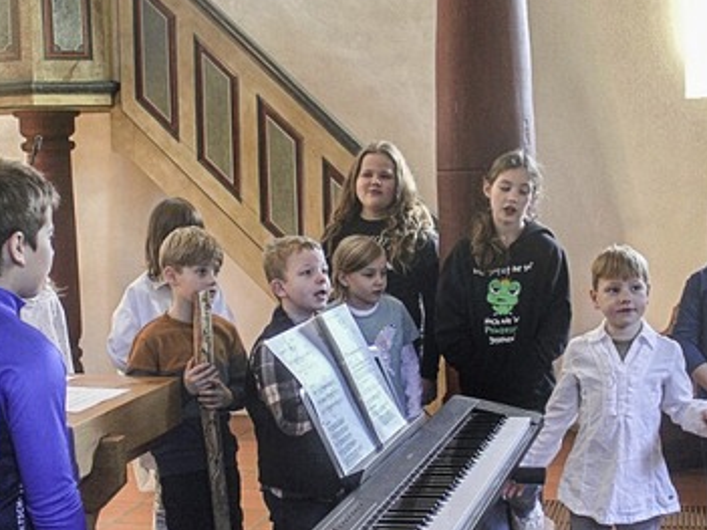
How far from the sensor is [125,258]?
8526 mm

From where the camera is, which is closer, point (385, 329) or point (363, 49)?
point (385, 329)

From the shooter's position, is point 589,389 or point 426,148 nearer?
point 589,389

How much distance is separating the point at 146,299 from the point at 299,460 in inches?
38.8

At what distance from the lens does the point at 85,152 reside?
27.9 feet

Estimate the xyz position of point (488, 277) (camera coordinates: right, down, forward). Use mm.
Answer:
(457, 41, 4263)

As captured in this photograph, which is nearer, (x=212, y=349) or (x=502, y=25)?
(x=212, y=349)

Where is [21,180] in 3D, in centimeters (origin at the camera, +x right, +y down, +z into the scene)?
(-65, -17, 248)

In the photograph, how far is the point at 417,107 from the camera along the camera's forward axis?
7.87 metres

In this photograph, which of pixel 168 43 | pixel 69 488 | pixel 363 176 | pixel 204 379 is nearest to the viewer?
pixel 69 488

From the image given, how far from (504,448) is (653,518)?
1.03 m

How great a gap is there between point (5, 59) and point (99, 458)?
427 cm

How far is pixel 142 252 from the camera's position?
846cm

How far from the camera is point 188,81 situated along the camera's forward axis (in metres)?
7.02

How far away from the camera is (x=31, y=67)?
22.6ft

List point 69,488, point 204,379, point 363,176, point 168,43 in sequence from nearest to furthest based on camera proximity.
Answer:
point 69,488
point 204,379
point 363,176
point 168,43

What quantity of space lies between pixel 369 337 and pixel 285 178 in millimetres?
2922

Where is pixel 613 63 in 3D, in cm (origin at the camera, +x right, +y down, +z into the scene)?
(144, -112, 705)

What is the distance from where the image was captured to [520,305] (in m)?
4.23

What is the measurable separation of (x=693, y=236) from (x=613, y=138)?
2.54 feet

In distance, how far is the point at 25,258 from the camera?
2461 mm

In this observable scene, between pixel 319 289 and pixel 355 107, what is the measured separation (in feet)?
14.2

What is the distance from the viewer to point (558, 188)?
7.54 metres
